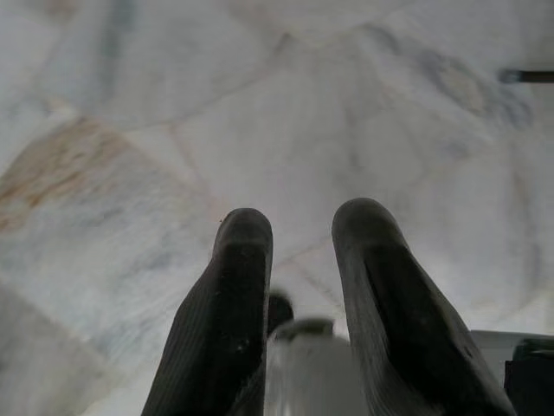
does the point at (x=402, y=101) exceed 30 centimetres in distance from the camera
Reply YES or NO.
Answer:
YES
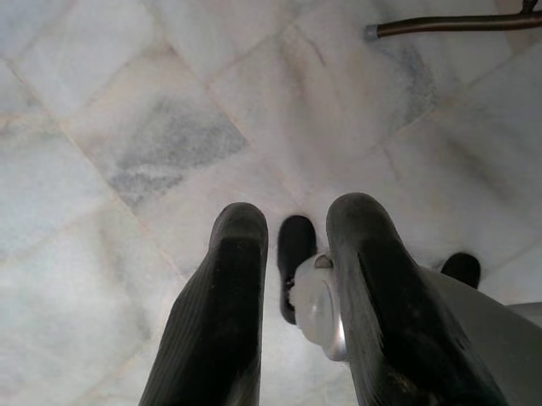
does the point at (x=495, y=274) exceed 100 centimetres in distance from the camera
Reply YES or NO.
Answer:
NO
